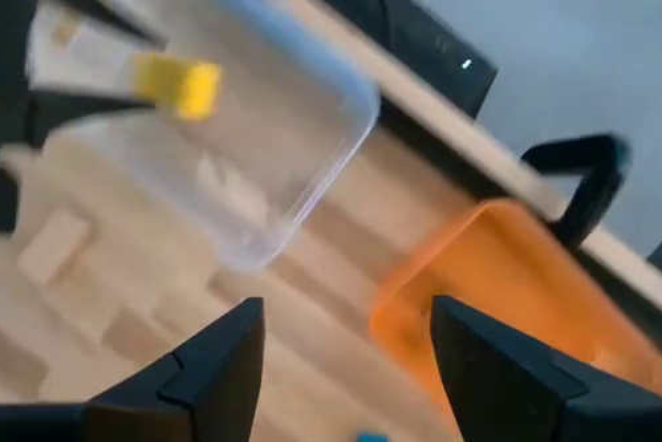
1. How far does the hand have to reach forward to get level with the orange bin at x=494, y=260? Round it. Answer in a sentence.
Projected onto the approach axis, the distance from the fingertips to the orange bin at x=494, y=260 comes to 9 inches.
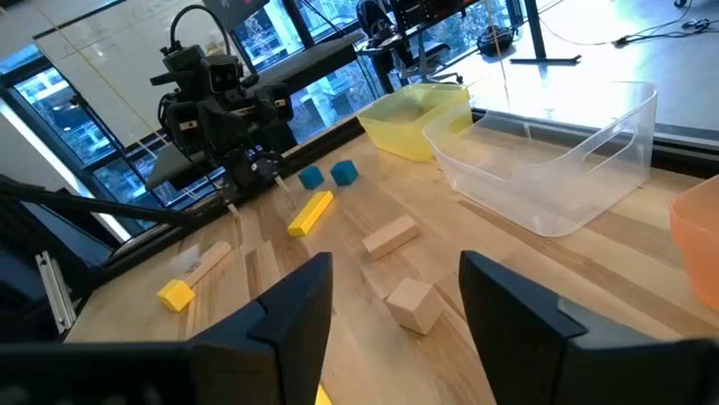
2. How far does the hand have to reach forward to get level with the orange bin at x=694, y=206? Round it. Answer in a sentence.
Projected onto the approach axis, the distance from the fingertips to the orange bin at x=694, y=206 comes to 4 inches.
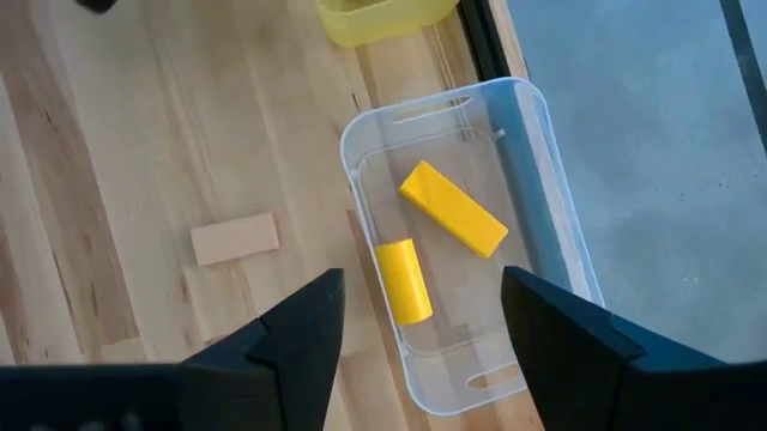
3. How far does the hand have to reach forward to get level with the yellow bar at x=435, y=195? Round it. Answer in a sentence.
Projected onto the approach axis, the distance from the fingertips to the yellow bar at x=435, y=195 comes to 8 inches.
